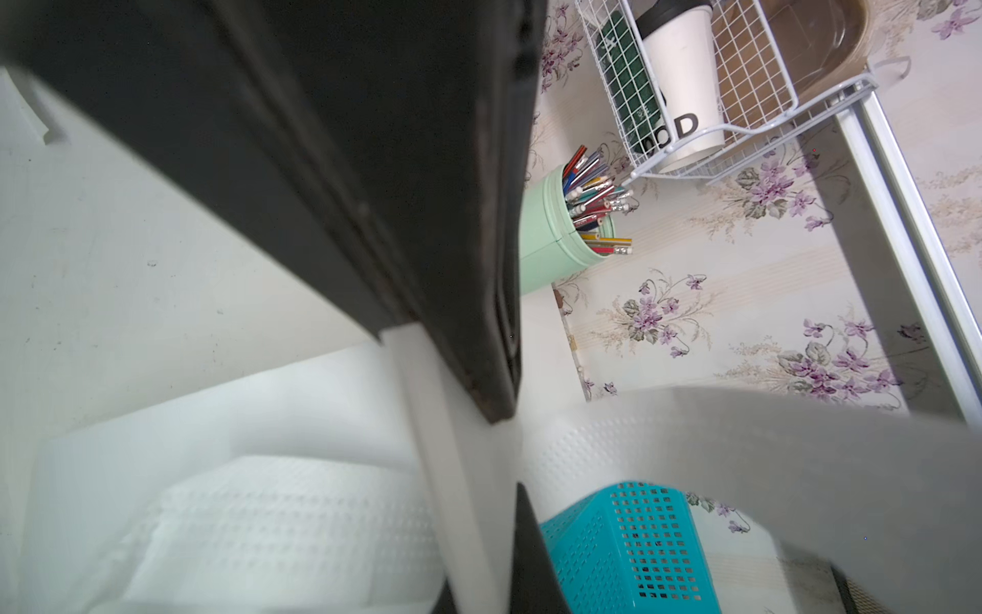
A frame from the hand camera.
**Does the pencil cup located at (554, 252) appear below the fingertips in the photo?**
No.

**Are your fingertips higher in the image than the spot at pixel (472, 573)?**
Yes.

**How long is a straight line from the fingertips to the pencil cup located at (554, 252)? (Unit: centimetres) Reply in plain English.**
About 27.8 centimeters from the pencil cup located at (554, 252).

